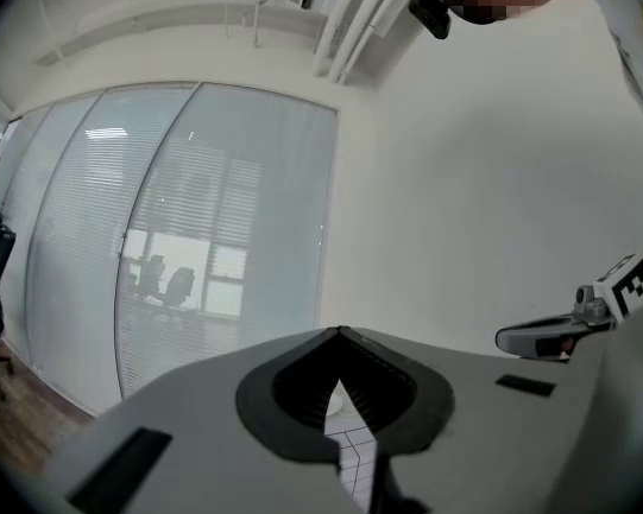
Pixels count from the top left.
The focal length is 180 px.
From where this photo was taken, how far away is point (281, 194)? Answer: 90.0 cm
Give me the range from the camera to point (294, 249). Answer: 89.0 cm
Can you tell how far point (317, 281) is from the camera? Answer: 90.5 cm
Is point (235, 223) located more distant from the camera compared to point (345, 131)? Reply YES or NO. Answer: NO
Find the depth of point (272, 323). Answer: 82.6 cm
